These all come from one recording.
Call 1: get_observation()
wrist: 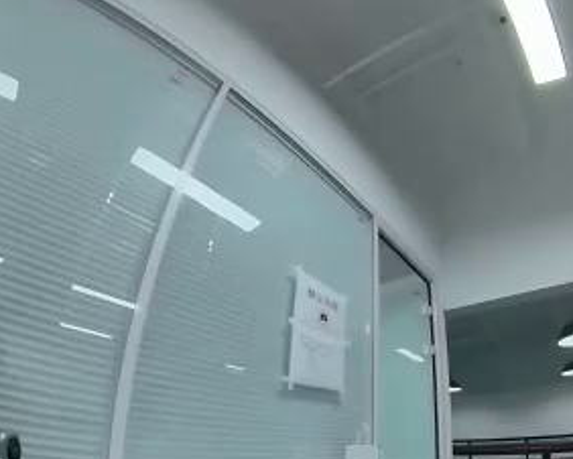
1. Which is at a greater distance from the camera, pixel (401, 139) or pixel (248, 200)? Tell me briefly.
Out of pixel (401, 139) and pixel (248, 200), the one further from the camera is pixel (401, 139).
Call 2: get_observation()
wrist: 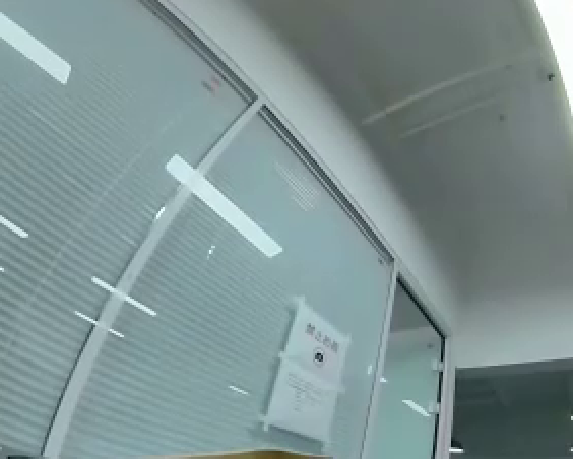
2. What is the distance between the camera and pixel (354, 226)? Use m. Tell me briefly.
The distance from the camera to pixel (354, 226) is 1.55 meters.
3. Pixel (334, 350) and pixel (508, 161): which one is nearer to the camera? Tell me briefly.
Of pixel (334, 350) and pixel (508, 161), the one in front from the camera's view is pixel (334, 350).
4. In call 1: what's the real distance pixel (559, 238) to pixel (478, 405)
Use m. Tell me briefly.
The actual distance between pixel (559, 238) and pixel (478, 405) is close to 3.36 meters.
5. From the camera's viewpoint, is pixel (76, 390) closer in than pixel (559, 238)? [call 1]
Yes.
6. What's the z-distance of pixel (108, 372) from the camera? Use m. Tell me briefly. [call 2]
The camera sees pixel (108, 372) at a depth of 0.64 meters.
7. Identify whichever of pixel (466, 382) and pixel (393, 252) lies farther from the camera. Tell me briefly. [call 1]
Depth comparison of pixel (466, 382) and pixel (393, 252): the farther is pixel (466, 382).
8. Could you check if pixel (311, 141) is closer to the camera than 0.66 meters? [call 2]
No.
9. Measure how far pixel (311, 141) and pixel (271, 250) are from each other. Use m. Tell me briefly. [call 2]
Straight-line distance, pixel (311, 141) to pixel (271, 250): 0.67 meters.
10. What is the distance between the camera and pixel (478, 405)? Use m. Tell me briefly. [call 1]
Along the camera's viewing axis, pixel (478, 405) is 3.63 meters out.
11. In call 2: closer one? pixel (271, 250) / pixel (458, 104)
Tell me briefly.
Weighing pixel (271, 250) against pixel (458, 104) for camera distance, the nearer is pixel (271, 250).
